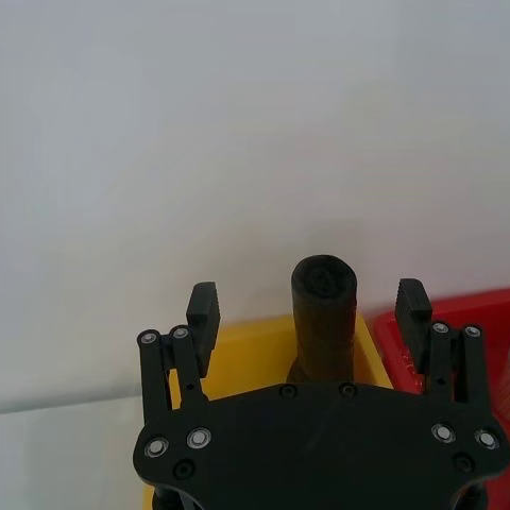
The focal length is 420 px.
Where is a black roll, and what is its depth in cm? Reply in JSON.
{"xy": [322, 281], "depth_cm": 27.3}
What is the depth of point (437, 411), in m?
0.110
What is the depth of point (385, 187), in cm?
32.5
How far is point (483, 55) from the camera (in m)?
0.267
